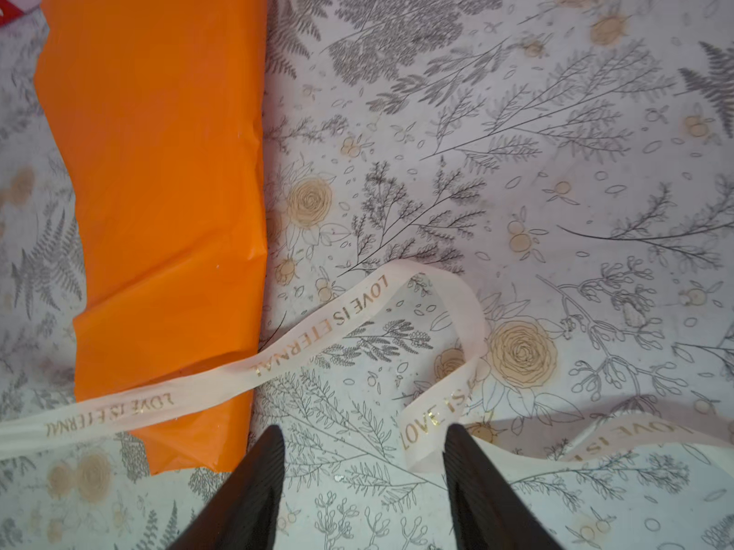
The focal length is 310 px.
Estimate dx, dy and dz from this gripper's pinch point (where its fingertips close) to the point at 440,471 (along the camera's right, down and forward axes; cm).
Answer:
(4.8, 6.6, 10.1)

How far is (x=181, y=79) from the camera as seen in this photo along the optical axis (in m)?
0.258

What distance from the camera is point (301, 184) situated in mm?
250

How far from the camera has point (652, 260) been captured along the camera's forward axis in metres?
0.182

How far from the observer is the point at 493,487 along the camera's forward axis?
2.74 inches

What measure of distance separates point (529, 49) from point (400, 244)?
15.8 cm

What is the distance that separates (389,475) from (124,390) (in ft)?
0.627

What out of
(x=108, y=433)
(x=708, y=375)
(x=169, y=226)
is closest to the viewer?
(x=708, y=375)

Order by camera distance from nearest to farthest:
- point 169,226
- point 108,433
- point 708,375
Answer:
point 708,375 → point 108,433 → point 169,226

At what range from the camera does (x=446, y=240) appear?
0.703ft

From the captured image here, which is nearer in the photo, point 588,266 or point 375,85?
point 588,266

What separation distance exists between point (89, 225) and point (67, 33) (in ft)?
0.576

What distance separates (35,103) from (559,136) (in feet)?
1.844

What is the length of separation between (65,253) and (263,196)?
24.6 cm

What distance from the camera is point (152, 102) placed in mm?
270

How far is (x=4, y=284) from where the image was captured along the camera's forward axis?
0.333 m

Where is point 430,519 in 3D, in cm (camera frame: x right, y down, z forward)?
(3.9, 14.1, 19.4)

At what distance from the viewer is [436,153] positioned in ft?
0.736

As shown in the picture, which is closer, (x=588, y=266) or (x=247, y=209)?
(x=588, y=266)

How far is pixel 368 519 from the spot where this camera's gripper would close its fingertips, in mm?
147

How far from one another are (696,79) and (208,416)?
0.367 meters

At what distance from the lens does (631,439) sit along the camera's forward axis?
17.2 cm

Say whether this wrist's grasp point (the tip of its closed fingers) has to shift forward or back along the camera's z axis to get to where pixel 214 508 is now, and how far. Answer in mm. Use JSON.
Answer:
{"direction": "back", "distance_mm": 30}

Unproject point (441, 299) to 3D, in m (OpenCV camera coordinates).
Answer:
(0.050, 0.015, 0.210)

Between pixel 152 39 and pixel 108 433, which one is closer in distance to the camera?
pixel 108 433

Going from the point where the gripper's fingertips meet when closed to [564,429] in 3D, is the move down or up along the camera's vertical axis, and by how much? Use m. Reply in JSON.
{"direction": "down", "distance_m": 0.036}

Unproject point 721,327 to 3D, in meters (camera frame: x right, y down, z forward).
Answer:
(0.192, 0.026, 0.170)
